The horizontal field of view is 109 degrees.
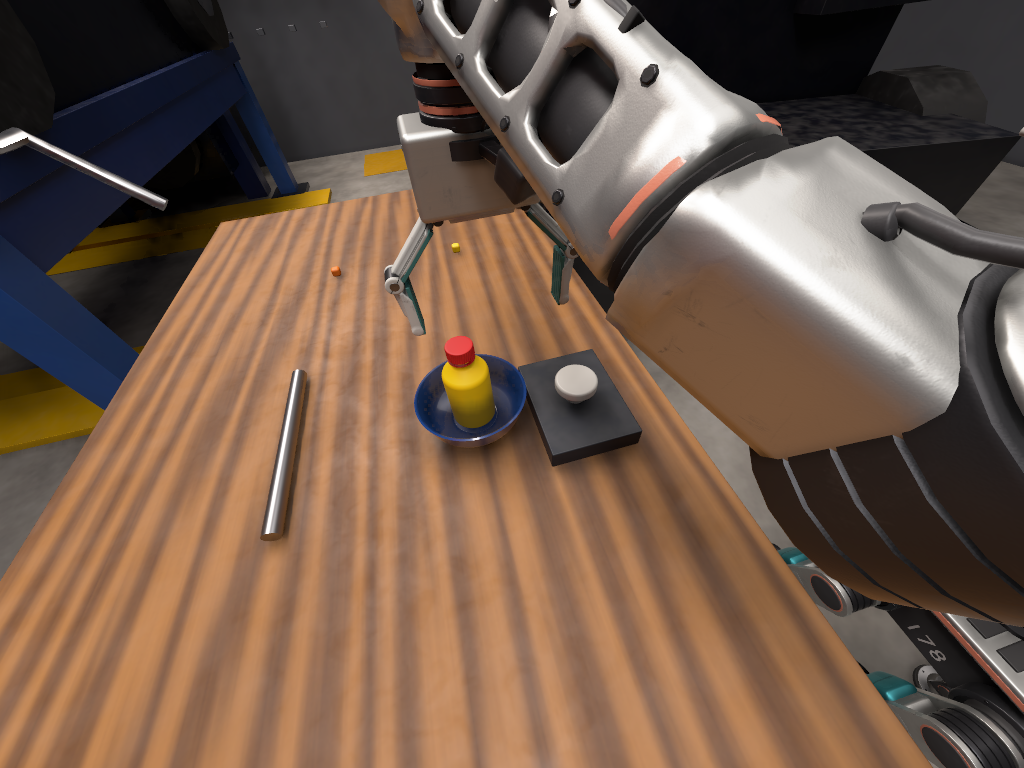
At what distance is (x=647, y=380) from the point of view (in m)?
0.55

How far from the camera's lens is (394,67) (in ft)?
12.50

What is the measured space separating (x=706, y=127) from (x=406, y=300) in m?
0.29

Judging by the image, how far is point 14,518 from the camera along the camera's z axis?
4.681 ft

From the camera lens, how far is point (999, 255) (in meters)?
0.08

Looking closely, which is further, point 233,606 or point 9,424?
point 9,424

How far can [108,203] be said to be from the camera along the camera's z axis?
1357 mm

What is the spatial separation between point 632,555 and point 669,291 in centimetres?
35.9

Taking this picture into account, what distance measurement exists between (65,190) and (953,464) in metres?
2.04

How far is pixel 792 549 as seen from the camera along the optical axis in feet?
2.67

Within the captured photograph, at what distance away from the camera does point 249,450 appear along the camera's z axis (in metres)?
0.52

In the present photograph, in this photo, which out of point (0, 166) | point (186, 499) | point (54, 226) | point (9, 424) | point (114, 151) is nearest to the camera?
point (186, 499)

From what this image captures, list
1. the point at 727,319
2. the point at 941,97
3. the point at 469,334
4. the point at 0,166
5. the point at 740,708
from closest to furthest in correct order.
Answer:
the point at 727,319 < the point at 740,708 < the point at 469,334 < the point at 0,166 < the point at 941,97

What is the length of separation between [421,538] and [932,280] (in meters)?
0.44

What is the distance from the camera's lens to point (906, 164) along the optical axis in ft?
3.78

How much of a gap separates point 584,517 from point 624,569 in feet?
0.22

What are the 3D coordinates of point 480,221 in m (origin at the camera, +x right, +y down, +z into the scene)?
(-0.081, -0.419, 0.941)

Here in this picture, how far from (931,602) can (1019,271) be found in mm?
94

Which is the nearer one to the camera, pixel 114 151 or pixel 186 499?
pixel 186 499

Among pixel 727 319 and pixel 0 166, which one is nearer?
pixel 727 319

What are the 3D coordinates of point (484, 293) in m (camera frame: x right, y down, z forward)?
(-0.055, -0.181, 0.730)

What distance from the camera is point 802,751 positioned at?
0.949 feet

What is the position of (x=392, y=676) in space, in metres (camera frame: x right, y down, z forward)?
(-0.111, 0.271, 0.339)
